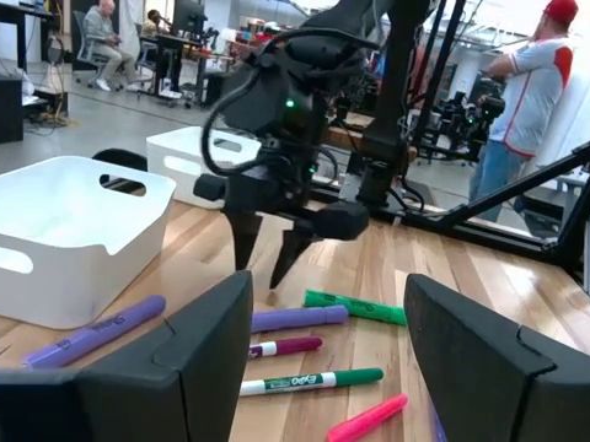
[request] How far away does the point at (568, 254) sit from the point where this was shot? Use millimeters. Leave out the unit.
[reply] 693
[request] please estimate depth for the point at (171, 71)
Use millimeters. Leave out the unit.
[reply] 4643
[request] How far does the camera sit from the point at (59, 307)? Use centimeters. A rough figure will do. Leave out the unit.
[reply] 31
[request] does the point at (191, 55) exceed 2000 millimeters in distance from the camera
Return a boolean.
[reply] true
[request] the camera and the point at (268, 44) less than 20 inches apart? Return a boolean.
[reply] true
